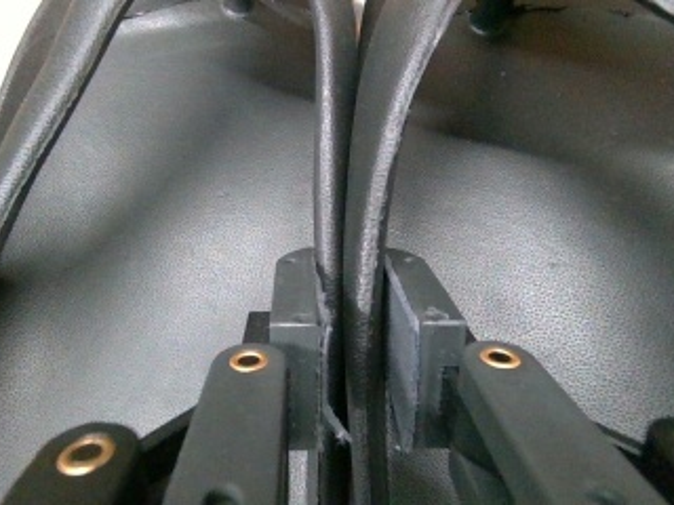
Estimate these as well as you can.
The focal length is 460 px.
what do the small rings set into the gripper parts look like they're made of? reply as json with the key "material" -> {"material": "brass or a similar metal"}
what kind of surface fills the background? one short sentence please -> it's a dark, leathery-looking surface with a fine pebbled texture.
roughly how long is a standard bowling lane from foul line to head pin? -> 60 feet, about 18.3 m
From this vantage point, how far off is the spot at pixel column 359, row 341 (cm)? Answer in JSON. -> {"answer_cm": 8.5}
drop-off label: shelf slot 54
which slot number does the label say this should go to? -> it should go to shelf slot 54.
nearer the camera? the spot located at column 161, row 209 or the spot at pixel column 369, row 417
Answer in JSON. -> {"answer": "spot at pixel column 369, row 417"}
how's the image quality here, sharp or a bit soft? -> a bit soft and grainy
